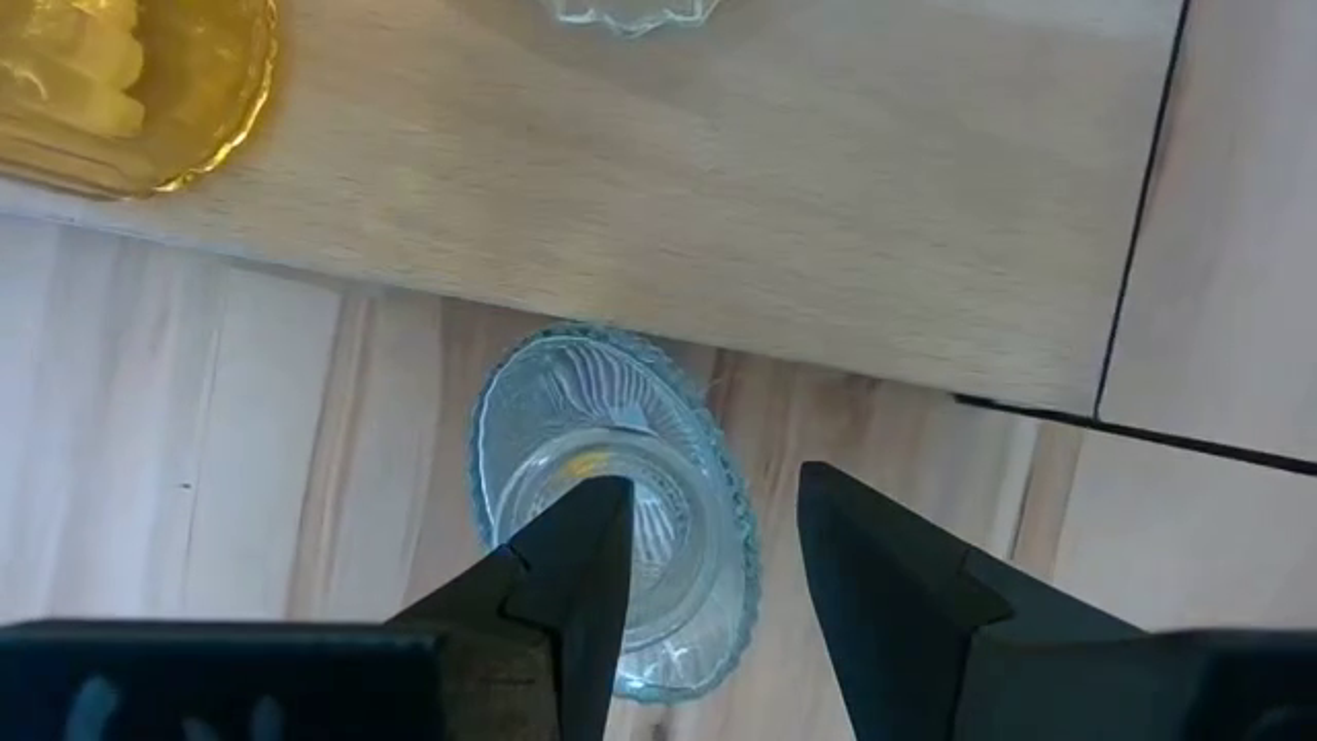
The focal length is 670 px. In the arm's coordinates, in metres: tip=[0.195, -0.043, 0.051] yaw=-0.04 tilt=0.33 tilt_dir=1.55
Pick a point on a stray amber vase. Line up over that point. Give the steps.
Stray amber vase: pixel (134, 75)
Spot straight below the gripper: (714, 469)
Gap right in the image ~ -0.110 m
Gap up in the image ~ 0.077 m
Image right, in the arm's axes = (cos(yaw), sin(yaw)) = (cos(-0.04), sin(-0.04)) = (0.999, -0.040)
Image up, in the arm's axes = (-sin(yaw), cos(yaw)) = (0.040, 0.999)
Move = gap right * image right + gap up * image up = -0.110 * (0.999, -0.040) + 0.077 * (0.040, 0.999) = (-0.107, 0.081) m
Goal = tip + move = (0.195, -0.043) + (-0.107, 0.081) = (0.088, 0.038) m
Length of the move = sqrt((-0.107)**2 + 0.081**2) = 0.134 m
Already lined up (within 0.02 m)? 0.134 >= 0.02, so no
